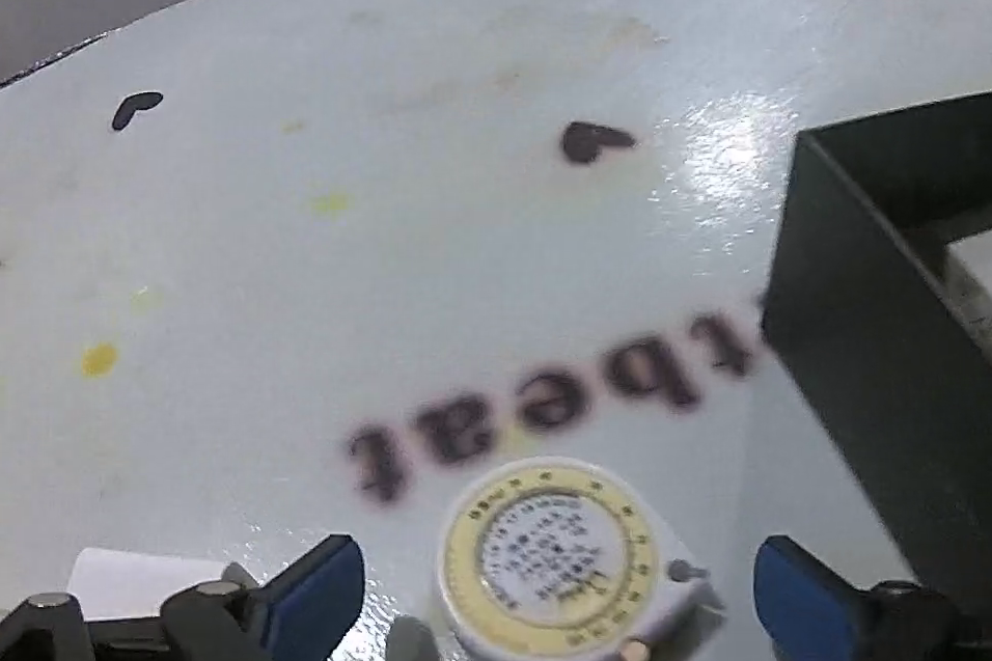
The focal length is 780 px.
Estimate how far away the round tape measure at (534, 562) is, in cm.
16.9
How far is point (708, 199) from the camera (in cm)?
25.3
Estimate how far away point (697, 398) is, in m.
0.205
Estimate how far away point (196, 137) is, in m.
0.297
